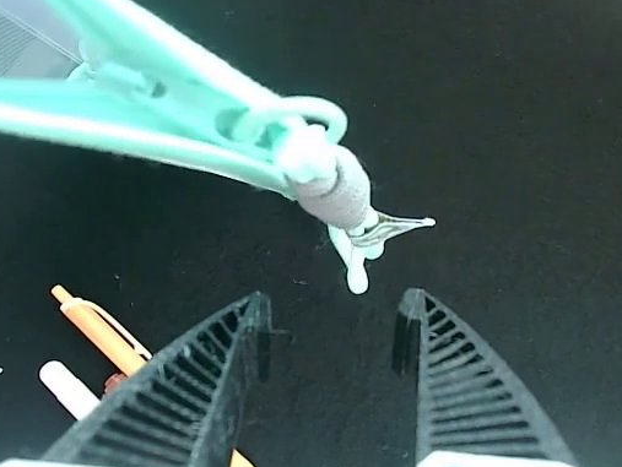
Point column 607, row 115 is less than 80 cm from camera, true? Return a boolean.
true

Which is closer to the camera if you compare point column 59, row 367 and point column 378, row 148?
point column 59, row 367

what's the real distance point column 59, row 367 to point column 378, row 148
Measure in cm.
around 20.8 cm

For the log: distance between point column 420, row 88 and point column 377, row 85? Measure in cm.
around 2.7 cm

